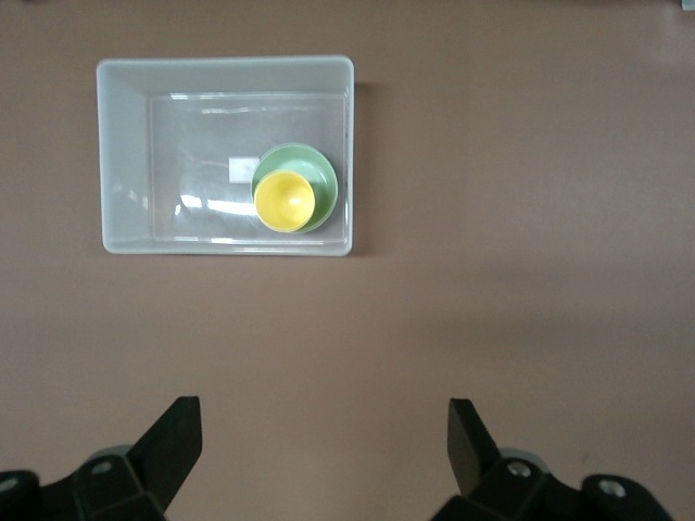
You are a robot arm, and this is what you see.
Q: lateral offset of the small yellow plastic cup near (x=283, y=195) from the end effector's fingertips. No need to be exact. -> left 3in
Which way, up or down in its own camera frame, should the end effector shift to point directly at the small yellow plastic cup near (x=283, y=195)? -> up
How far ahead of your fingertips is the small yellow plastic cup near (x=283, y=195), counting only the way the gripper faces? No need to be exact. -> around 15in
